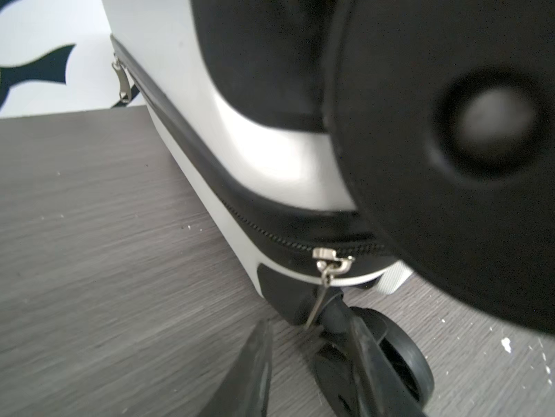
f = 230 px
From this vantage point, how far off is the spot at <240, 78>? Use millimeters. about 65 mm
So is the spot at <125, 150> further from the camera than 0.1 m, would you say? yes
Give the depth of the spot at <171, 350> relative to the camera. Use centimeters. about 17.5 cm
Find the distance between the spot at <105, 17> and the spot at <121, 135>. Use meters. about 0.178 m
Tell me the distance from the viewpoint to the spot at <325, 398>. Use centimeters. about 15.1 cm
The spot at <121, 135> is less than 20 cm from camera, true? no
